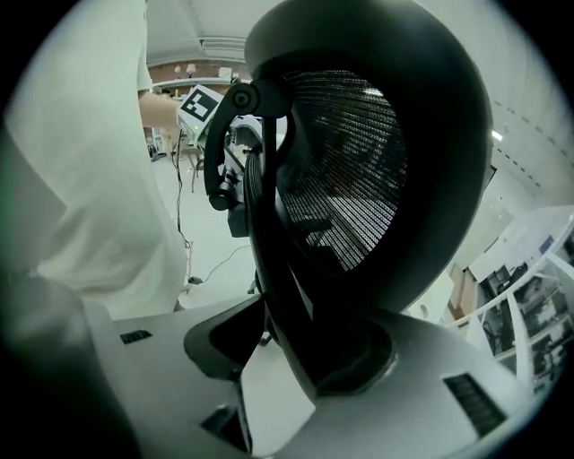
the spot at pixel <206, 285> depth value: 99.4 cm
the spot at pixel <193, 261> depth value: 109.9 cm
the spot at pixel <197, 212> z distance from camera: 152.5 cm
the spot at pixel <241, 134>/the spot at pixel <238, 255> farther from lens: the spot at pixel <238, 255>
the spot at pixel <253, 129> distance from viewpoint: 24.2 cm
the spot at pixel <209, 285> z distance from camera: 100.2 cm
